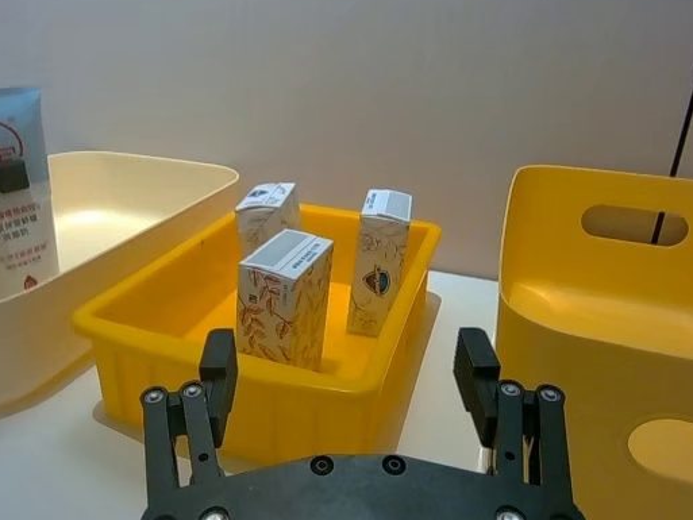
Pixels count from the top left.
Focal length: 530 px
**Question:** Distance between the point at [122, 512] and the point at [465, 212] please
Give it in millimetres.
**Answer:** 375 mm

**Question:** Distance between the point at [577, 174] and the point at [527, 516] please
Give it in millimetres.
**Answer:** 401 mm

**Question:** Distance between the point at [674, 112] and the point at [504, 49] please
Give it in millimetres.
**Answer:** 141 mm

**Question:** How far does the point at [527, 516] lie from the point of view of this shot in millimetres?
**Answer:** 112 mm

